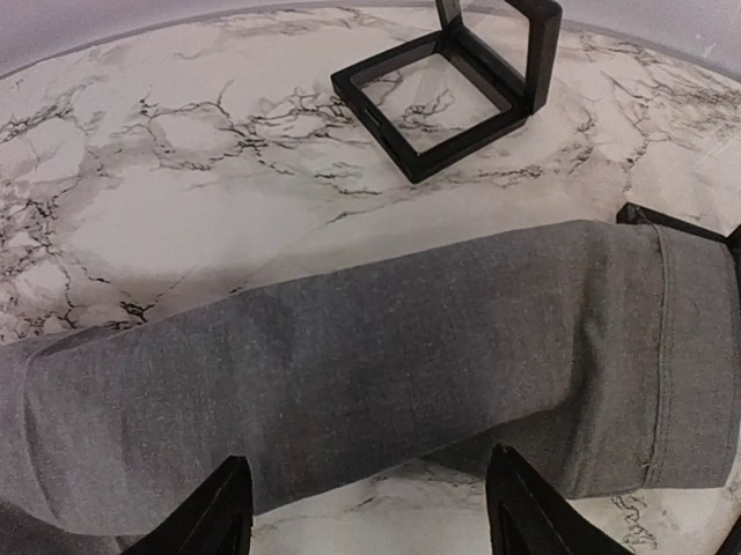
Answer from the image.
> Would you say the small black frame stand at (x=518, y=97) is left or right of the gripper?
right
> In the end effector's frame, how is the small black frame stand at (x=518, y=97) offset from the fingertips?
right 7.3 cm; up 9.0 cm; forward 12.3 cm
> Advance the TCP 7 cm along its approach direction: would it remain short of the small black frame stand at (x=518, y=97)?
yes
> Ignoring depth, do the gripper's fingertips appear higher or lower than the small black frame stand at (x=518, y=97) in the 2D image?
lower
